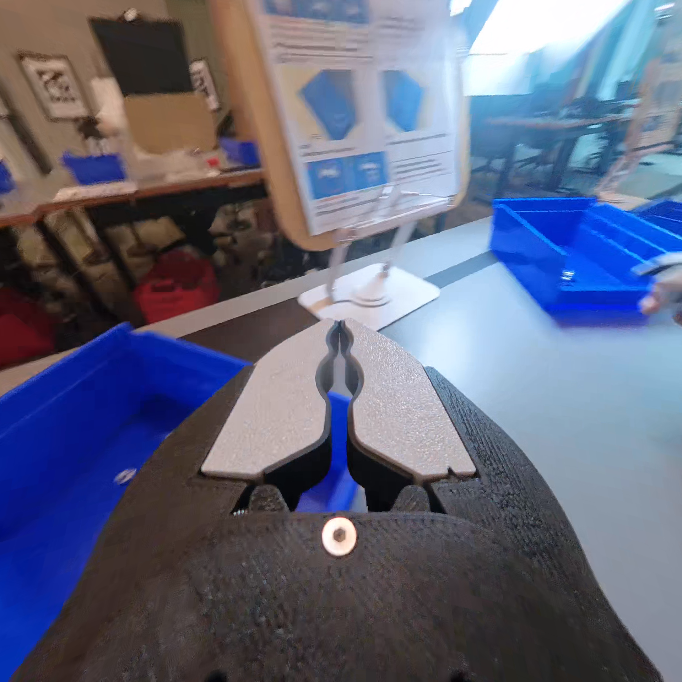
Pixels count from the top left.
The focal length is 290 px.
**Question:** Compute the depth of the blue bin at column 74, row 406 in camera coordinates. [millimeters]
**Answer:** Around 287 mm.

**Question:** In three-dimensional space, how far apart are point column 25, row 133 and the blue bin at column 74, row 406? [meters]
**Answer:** Around 4.213 m.

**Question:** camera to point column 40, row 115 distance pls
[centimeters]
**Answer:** Around 278.9 cm.

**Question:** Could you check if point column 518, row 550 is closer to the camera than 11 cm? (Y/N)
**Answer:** Y.

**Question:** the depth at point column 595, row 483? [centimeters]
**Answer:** Around 28.1 cm.

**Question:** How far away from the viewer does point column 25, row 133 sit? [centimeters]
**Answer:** Around 273.7 cm.

